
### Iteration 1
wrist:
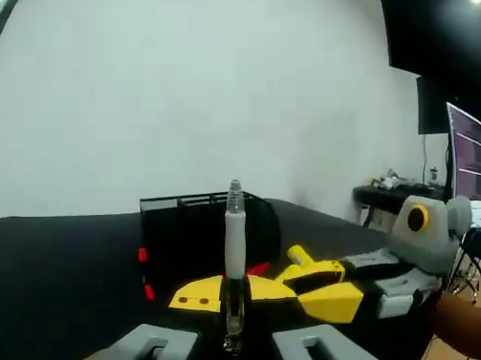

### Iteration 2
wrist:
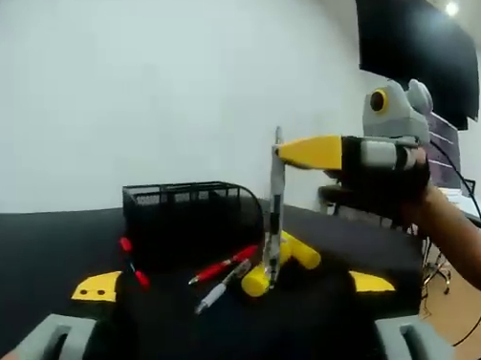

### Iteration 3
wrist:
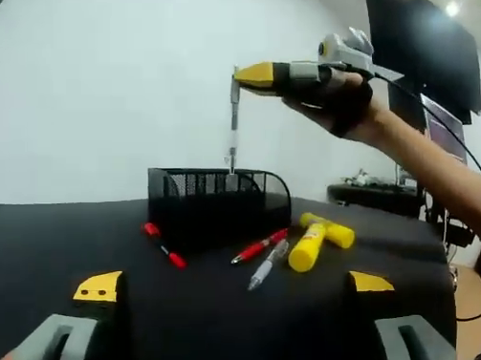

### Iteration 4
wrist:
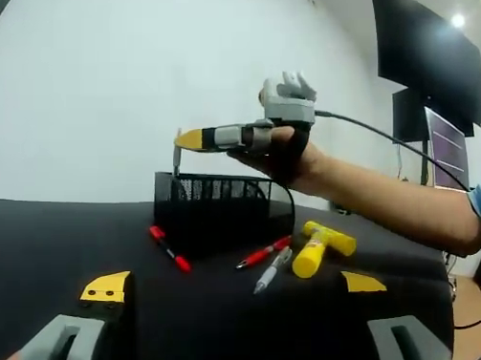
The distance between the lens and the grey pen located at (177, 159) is 27.2 centimeters.
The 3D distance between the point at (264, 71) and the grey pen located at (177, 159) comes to 72.7 centimeters.
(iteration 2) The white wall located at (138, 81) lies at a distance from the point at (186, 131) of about 24.1 centimeters.
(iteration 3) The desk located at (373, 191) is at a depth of 106.0 centimeters.
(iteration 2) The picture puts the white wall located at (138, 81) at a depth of 52.6 centimeters.
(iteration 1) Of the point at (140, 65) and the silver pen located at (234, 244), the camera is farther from the point at (140, 65).
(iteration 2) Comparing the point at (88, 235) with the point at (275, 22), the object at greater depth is the point at (275, 22).
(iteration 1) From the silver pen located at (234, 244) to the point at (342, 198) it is 115.2 centimeters.
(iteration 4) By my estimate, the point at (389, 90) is 165.8 centimeters from the camera.
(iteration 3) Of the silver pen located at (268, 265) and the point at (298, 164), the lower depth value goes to the silver pen located at (268, 265).
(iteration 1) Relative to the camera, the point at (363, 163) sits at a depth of 116.0 centimeters.
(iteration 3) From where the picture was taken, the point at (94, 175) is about 45.7 centimeters away.
